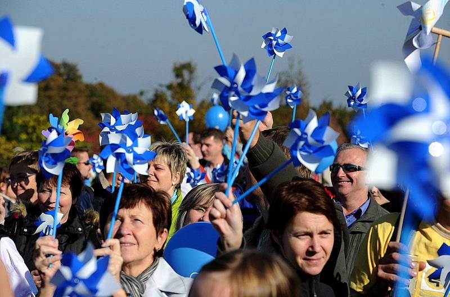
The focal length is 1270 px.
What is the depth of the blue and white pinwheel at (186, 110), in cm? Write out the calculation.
Endpoints: (187, 102), (181, 119)
Actual size ≈ 23.2 cm
Size in pixels = √((187 − 181)² + (119 − 102)²) = 18 px
Distance = focal length × actual size ÷ size in pixels = 1270 × 23.2 ÷ 18 = 1636.9 cm
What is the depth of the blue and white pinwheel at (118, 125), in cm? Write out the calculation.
Endpoints: (98, 125), (142, 125)
Actual size ≈ 21.9 cm
Size in pixels = 142 − 98 = 44 px
Distance = focal length × actual size ÷ size in pixels = 1270 × 21.9 ÷ 44 = 632.1 cm
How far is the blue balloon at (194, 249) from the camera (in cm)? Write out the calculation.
Endpoints: (171, 267), (214, 227)
Actual size ≈ 26.8 cm
Size in pixels = √((214 − 171)² + (267 − 227)²) = 59 px
Distance = focal length × actual size ÷ size in pixels = 1270 × 26.8 ÷ 59 = 576.9 cm
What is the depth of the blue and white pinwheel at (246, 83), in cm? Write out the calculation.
Endpoints: (234, 54), (271, 110)
Actual size ≈ 25.0 cm
Size in pixels = √((271 − 234)² + (110 − 54)²) = 67 px
Distance = focal length × actual size ÷ size in pixels = 1270 × 25.0 ÷ 67 = 473.9 cm
